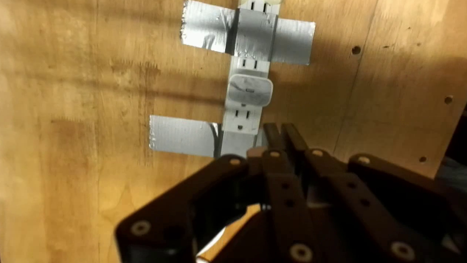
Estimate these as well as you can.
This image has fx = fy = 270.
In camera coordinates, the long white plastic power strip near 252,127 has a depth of thirty-one centimetres.
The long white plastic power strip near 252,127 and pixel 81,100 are twenty-one centimetres apart.
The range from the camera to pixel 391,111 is thirty-four centimetres.
